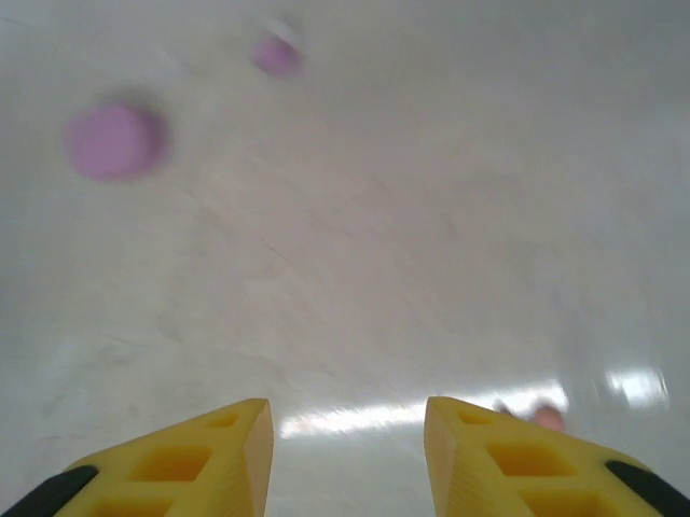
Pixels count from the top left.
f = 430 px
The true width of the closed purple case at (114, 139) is 43 mm.
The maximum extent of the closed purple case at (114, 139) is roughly 61 mm.
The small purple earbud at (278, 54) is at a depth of 226 mm.
